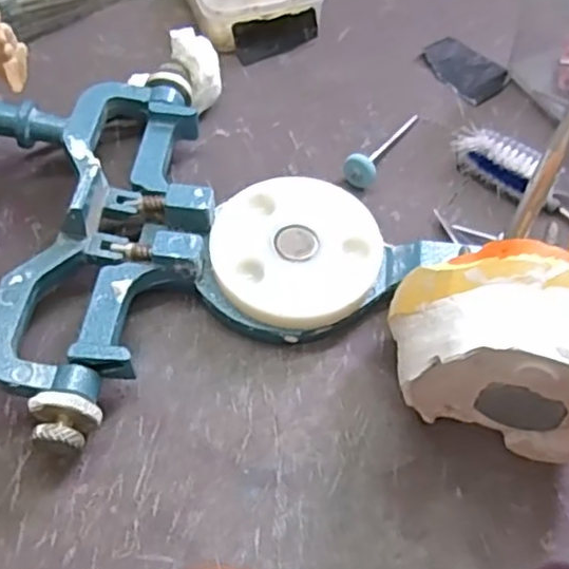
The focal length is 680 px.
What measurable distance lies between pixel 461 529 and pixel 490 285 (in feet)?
0.227

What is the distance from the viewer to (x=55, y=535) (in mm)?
181

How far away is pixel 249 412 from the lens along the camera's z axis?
202 millimetres

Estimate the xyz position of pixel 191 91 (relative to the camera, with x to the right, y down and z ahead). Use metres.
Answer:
(-0.035, -0.073, 0.255)

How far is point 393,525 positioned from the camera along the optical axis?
0.187 meters

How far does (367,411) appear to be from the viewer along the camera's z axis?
205 mm

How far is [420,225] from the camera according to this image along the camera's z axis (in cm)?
24.5

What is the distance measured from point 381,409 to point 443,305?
45 millimetres

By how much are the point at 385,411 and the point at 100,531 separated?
8.8cm

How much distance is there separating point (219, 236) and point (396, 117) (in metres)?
0.101

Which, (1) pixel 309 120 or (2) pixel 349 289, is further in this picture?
(1) pixel 309 120

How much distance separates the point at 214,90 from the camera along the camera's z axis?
10.33 inches

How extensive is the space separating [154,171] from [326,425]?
0.342 feet

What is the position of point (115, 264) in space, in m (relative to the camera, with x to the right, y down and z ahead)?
(-0.053, -0.006, 0.213)

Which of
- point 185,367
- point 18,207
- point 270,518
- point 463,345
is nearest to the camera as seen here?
point 463,345

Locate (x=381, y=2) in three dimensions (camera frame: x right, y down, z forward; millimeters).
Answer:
(46, -132, 316)

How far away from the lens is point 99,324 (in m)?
0.199

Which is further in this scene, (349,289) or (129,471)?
(349,289)

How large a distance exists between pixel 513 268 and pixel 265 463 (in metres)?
0.087

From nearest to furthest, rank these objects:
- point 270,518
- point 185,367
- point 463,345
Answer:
point 463,345, point 270,518, point 185,367

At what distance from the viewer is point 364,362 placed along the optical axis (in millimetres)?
213

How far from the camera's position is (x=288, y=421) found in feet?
0.662

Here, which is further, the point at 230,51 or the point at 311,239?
the point at 230,51
